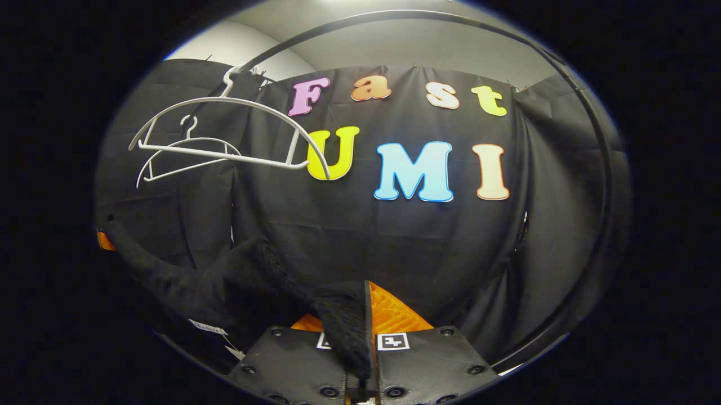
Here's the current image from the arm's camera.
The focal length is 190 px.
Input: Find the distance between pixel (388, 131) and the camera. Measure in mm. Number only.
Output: 798
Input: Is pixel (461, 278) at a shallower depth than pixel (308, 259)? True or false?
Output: True.
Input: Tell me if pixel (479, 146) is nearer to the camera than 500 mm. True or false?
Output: False.
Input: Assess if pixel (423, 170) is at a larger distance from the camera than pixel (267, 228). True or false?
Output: False.
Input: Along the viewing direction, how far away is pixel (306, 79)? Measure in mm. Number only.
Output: 895
